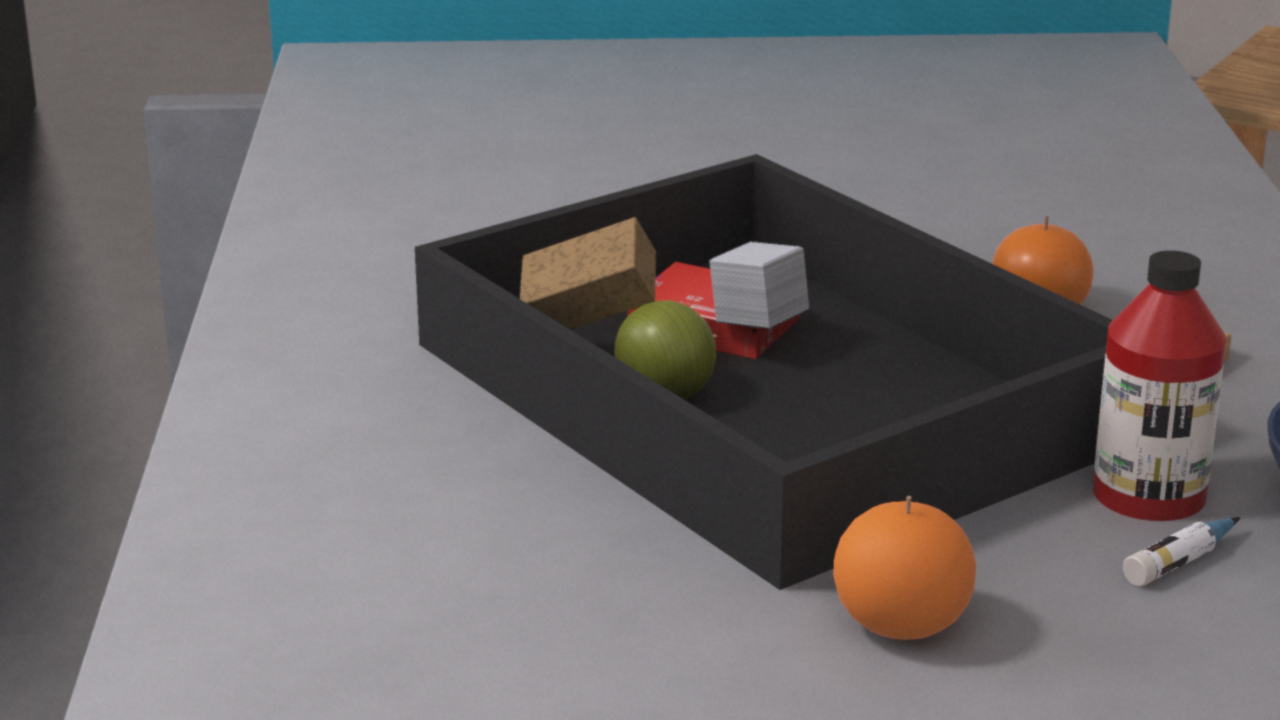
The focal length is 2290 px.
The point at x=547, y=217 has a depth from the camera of 1.62 metres.
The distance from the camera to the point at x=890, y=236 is 1.61 metres.
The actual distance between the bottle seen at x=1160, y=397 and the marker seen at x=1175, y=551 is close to 0.09 metres.
